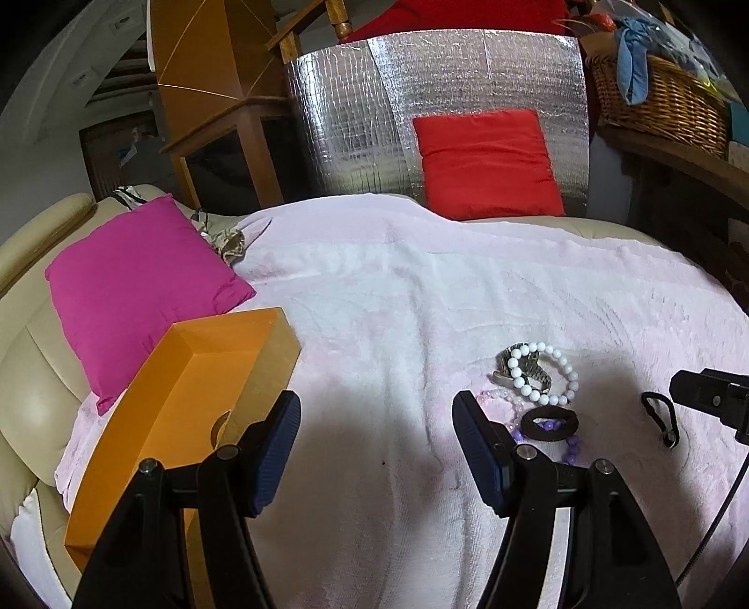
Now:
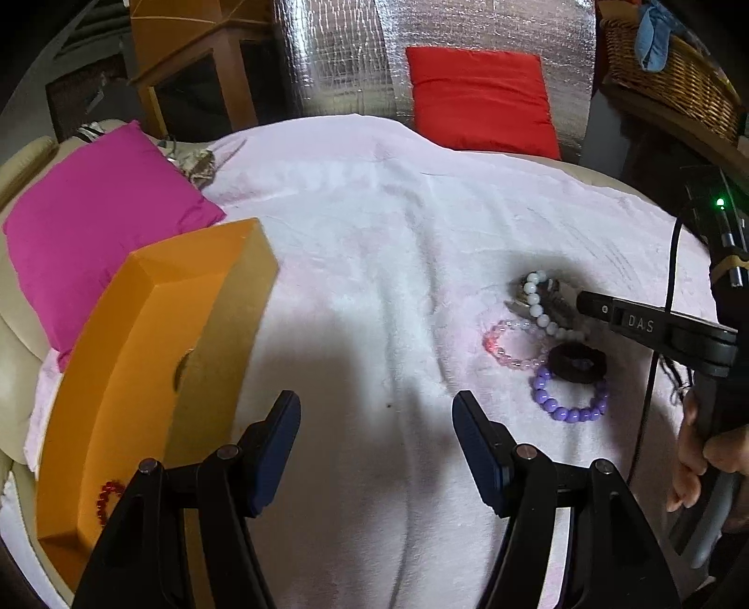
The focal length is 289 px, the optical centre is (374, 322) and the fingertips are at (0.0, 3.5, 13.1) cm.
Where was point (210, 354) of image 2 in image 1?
[243, 419]
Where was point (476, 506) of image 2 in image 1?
[449, 544]
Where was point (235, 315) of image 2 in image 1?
[263, 389]
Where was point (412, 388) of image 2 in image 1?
[403, 449]
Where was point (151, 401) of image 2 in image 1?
[190, 451]
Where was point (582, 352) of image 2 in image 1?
[556, 413]
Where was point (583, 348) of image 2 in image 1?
[556, 409]
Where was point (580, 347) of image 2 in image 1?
[553, 409]
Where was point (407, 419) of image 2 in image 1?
[395, 474]
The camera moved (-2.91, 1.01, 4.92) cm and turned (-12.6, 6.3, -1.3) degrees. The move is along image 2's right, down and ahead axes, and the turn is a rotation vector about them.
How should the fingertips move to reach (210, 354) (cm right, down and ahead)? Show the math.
Match in image 1: (243, 419)
Lens distortion: too large to triangulate
Depth ≈ 16.0 cm
Right of the camera ≈ -10.3 cm
Down from the camera ≈ 2.0 cm
From the fingertips = (right, down, depth) - fingertips = (-10.3, 2.0, 16.0) - (0.0, 3.5, 13.1) = (-10.3, -1.5, 2.9) cm
If I closed now, would that point be between the fingertips? no
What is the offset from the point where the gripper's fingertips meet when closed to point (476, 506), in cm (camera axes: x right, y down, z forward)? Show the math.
Match in image 1: (449, 544)
Lens distortion: large, but it mostly cancels out here
Without the rotation = (449, 544) rotated by (12.6, -6.3, 1.3) degrees = (405, 454)
Disparity in x = 405 - 476 = -71 px
Pixels from centre = 405 - 374 = 31 px
Depth = (focal length * move right - pixels from centre * move ahead) / disparity = (289 * (-2.91) - 31 * 4.92) / (-71) = (-840.99 - 152.52) / (-71) = -993.51 / (-71) = 14.0 cm
Right of the camera ≈ 6.2 cm
Down from the camera ≈ 11.1 cm
From the fingertips = (right, down, depth) - fingertips = (6.2, 11.1, 14.0) - (0.0, 3.5, 13.1) = (6.2, 7.6, 0.9) cm
If I closed now, would that point be between the fingertips? no
